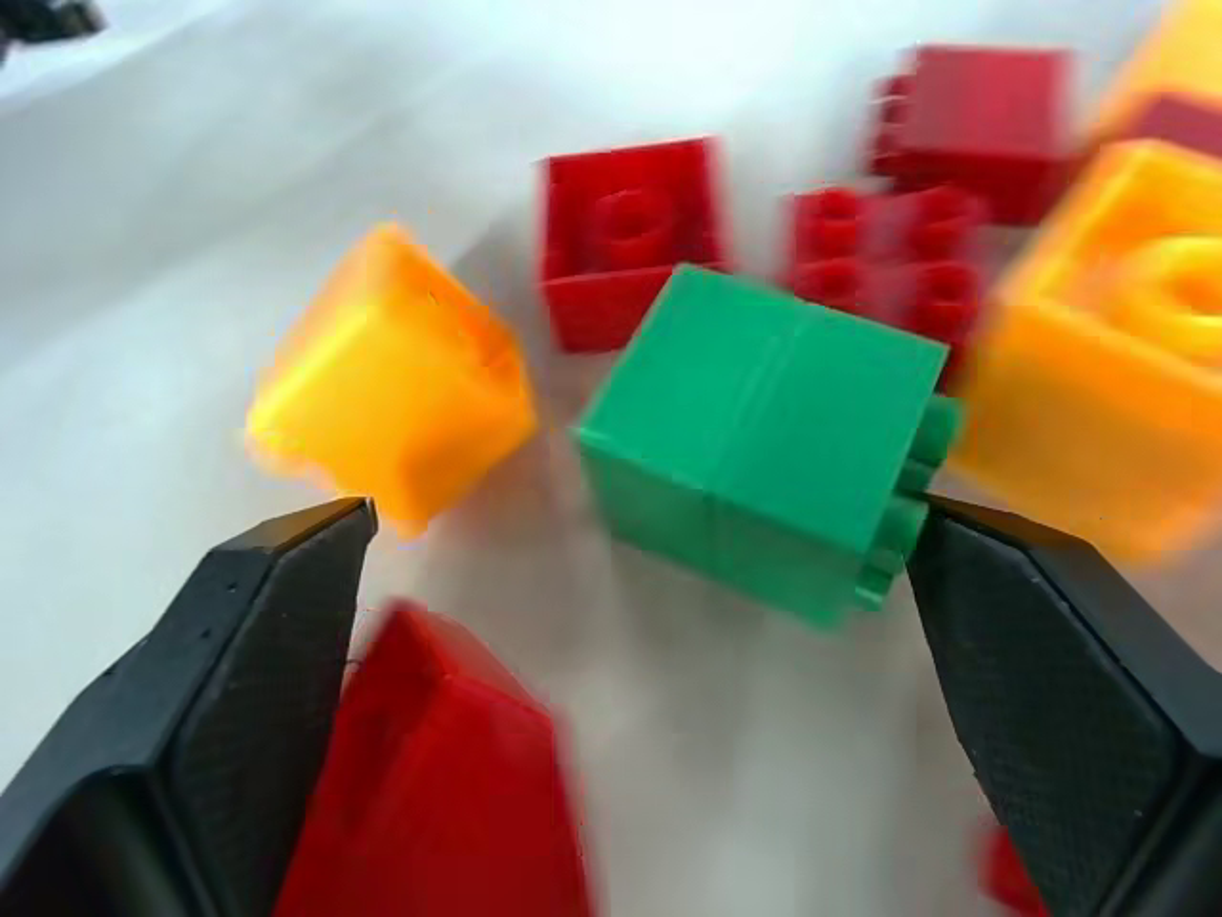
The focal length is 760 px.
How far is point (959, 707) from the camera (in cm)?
8.3
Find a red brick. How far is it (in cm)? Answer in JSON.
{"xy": [442, 784], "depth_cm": 8.0}
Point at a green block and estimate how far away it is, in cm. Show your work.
Location: (774, 440)
Edge pixels: (613, 367), (910, 499)
Size in the image = sqrt((910 - 613)^2 + (499 - 367)^2) = 325 px
True size: about 4.0 cm
Depth = focal length * true size / size in the image = 760 * 4.0 / 325 = 9.4 cm
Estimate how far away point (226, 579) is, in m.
0.070
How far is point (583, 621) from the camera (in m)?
0.112
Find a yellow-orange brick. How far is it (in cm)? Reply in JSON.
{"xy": [392, 373], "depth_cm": 10.5}
